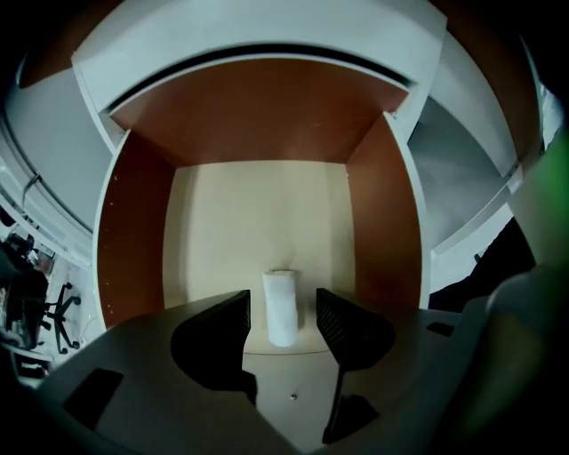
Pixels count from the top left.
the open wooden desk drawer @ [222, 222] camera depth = 6.4 inches
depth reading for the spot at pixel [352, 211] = 6.4 inches
